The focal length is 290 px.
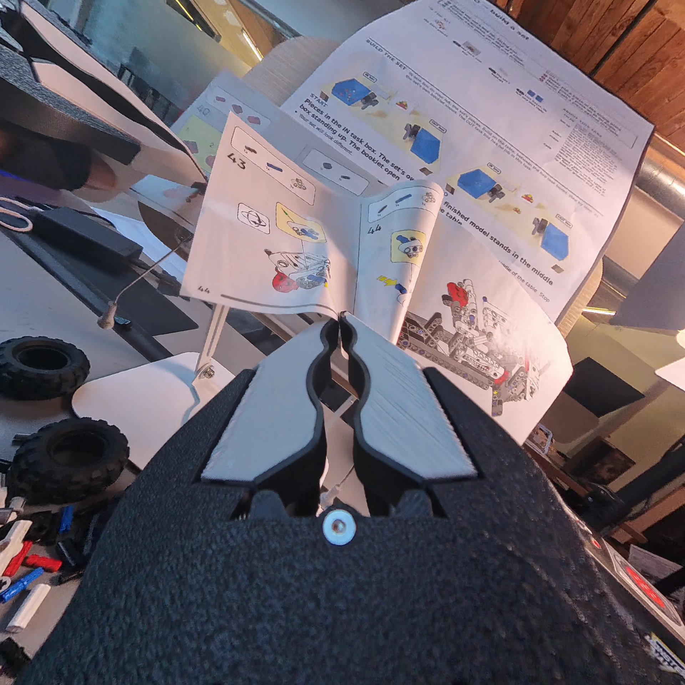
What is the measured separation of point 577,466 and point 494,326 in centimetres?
190.5

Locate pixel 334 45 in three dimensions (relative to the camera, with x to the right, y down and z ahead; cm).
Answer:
(-0.7, -25.6, 24.7)

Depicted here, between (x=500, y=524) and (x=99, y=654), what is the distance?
66 mm

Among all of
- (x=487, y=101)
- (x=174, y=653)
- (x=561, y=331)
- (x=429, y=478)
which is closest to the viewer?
(x=174, y=653)

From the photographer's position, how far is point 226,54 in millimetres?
3683

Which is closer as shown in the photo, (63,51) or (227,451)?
(227,451)

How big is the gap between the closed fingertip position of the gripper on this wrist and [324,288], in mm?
21

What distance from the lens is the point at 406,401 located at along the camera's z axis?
84mm

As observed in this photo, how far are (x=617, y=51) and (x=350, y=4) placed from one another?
8.807 ft

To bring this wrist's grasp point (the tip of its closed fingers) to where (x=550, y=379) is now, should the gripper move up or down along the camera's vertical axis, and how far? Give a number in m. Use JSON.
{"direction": "down", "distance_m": 0.041}

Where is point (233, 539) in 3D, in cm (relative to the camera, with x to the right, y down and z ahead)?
(-1.9, 3.4, 5.0)

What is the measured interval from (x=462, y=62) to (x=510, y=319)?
0.833 feet

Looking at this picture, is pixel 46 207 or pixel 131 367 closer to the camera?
pixel 131 367

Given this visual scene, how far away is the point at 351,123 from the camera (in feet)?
0.767

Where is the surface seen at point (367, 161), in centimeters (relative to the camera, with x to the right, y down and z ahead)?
(2.0, -14.4, 22.9)

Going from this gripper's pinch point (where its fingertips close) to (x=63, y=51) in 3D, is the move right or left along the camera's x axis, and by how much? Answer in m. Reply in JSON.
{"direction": "left", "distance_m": 0.137}

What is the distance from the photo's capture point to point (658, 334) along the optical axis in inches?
124.64

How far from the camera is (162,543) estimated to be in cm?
5.3

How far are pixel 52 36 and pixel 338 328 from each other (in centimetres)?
20.0

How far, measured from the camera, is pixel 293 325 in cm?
19.3

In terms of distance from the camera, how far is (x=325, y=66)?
9.48 inches

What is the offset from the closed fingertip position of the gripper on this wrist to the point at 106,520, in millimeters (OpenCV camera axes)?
(-139, 119, 16)

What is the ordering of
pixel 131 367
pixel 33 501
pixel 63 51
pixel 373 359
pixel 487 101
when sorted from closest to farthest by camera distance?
pixel 373 359, pixel 63 51, pixel 33 501, pixel 487 101, pixel 131 367

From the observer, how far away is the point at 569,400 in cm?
151.2

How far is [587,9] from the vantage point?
2326 millimetres

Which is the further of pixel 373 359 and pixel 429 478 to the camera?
pixel 373 359
